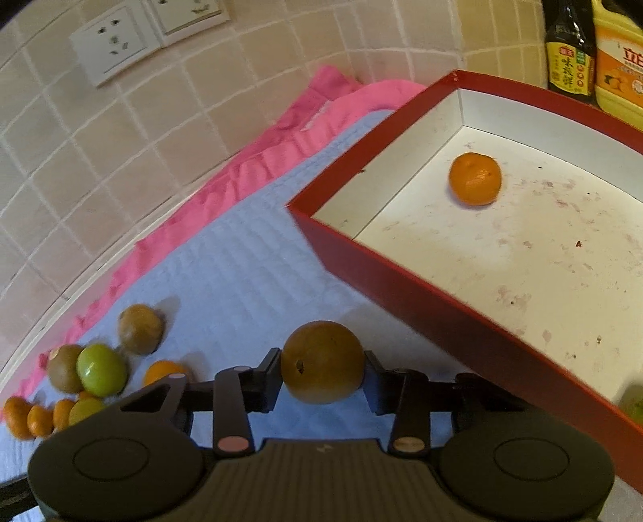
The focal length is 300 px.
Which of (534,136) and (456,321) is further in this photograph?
(534,136)

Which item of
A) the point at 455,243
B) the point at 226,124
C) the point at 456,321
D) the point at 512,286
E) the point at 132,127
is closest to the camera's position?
the point at 456,321

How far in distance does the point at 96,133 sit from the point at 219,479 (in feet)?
1.192

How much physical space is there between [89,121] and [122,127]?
0.044m

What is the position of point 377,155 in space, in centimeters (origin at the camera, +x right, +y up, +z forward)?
(4.0, 9.4, 20.3)

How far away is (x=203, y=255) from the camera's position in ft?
0.917

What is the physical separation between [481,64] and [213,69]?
0.996ft

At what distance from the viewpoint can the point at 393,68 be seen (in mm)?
297

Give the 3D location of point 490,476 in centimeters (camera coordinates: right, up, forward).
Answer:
(3.2, -3.7, 4.2)

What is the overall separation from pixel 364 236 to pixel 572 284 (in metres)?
0.157

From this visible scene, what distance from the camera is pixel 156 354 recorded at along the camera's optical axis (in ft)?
0.730

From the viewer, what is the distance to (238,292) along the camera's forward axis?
0.236 m

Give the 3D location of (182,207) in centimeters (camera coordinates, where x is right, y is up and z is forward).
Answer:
(-17.1, 9.4, 33.0)

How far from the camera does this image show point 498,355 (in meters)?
0.108

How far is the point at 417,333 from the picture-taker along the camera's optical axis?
0.171 meters

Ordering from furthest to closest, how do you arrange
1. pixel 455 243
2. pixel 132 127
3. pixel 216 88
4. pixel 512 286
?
pixel 216 88
pixel 132 127
pixel 455 243
pixel 512 286

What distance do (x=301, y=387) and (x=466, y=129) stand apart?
28.9 cm

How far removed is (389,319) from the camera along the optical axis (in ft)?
0.603

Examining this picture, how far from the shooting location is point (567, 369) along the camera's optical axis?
123mm

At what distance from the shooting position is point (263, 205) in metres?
0.300

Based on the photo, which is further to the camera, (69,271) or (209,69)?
(69,271)

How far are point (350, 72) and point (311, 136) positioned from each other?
0.137 m

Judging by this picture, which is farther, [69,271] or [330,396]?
[69,271]
